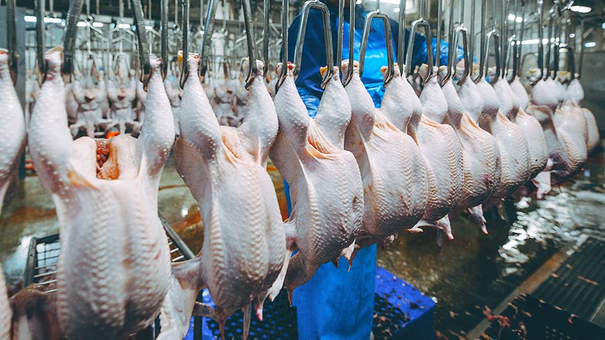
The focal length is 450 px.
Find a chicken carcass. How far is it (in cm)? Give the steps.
Position in the image: (232, 186)
Opposite edges: (198, 55), (245, 333)
Size in the image = √((245 − 198)² + (333 − 55)²) = 282 px
Physical size ≈ 38.0 cm
Distance = focal length × physical size ÷ size in the image = 450 × 38.0 ÷ 282 = 60.6 cm
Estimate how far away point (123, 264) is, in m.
0.506
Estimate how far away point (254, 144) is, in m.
0.645
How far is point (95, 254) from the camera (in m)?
0.491
